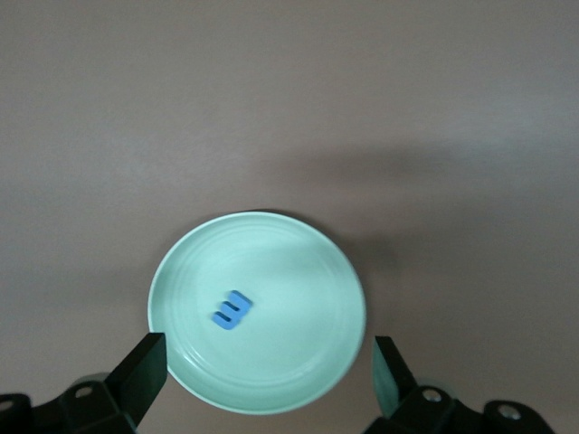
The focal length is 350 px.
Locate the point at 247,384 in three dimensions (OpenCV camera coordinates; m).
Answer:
(-0.045, 0.166, 0.353)

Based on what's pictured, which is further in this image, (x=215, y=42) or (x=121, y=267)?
(x=121, y=267)

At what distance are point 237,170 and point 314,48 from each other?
0.422 ft

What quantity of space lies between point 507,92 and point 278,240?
9.77 inches

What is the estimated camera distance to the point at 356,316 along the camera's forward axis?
32.6 centimetres

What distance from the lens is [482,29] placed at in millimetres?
307

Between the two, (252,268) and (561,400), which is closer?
(252,268)

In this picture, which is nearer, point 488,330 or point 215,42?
point 215,42

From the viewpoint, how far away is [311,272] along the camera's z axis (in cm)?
33.7

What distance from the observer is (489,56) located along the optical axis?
31.1cm

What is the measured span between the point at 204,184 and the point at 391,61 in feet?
0.669

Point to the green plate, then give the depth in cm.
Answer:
(343, 271), 32.2 cm

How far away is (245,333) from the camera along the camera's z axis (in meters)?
0.349

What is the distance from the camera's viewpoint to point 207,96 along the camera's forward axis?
31.6 cm

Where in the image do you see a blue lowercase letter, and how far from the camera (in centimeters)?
(232, 311), 33.9 centimeters

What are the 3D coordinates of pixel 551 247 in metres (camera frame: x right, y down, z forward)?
(0.253, 0.026, 0.339)

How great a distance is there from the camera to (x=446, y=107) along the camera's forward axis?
1.042 feet

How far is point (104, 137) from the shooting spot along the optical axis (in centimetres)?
32.2

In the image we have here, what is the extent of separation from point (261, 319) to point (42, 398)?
0.249 m
